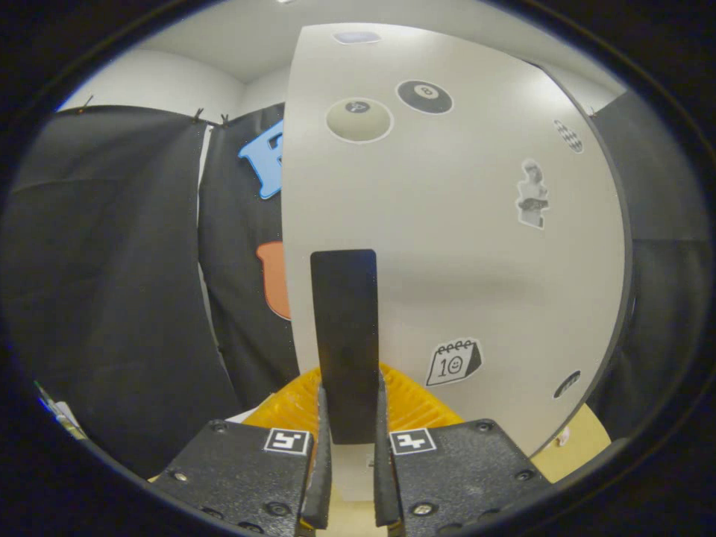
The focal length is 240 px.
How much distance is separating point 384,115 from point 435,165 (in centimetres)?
5.5

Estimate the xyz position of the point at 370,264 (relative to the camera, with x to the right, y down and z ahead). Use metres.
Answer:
(0.006, -0.002, 0.114)

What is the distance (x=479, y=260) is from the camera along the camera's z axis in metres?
0.141

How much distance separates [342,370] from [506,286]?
0.390 ft

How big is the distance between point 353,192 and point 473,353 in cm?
14.4

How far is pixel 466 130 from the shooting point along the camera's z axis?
0.134 metres

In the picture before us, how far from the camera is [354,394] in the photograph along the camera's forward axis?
0.115 m

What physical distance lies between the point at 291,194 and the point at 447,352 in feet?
0.504

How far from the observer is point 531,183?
0.439 ft

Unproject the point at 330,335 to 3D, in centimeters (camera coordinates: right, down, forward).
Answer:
(-1.3, 3.7, 11.5)

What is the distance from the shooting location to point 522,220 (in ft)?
0.447

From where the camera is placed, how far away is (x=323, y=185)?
141mm

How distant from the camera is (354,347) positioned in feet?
0.378

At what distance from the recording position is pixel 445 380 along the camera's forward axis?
14.9 centimetres
